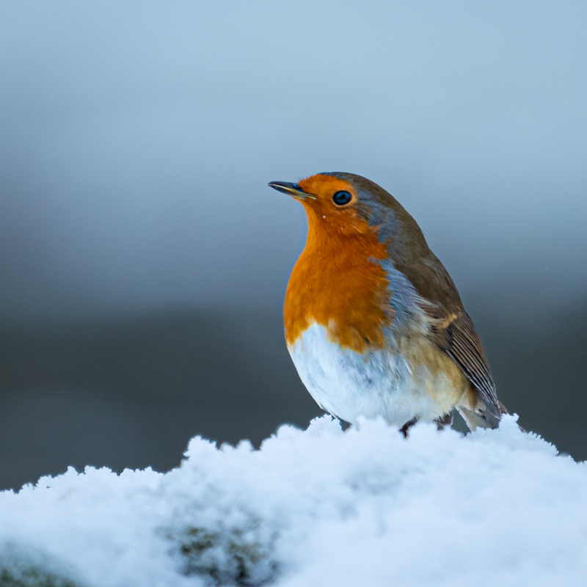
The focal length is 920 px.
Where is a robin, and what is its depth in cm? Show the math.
Position in the image: (379, 313)
Edge pixels: (304, 179), (441, 425)
Apparent size = sqrt((441 - 304)^2 + (425 - 179)^2) = 282 px
Physical size: about 9.3 cm
Distance = focal length * physical size / apparent size = 920 * 9.3 / 282 = 30.3 cm
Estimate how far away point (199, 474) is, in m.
0.23
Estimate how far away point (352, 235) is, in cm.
30.8
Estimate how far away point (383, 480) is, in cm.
23.0
